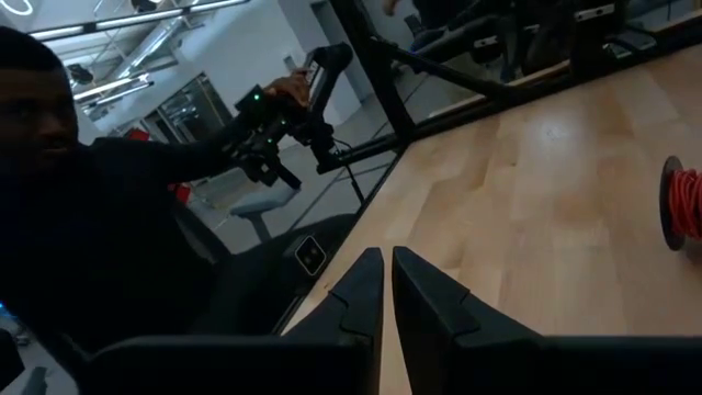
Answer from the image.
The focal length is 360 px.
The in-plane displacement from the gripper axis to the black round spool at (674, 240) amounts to 222 mm to the right and 63 mm down.
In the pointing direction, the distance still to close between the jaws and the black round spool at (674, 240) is 135 mm.
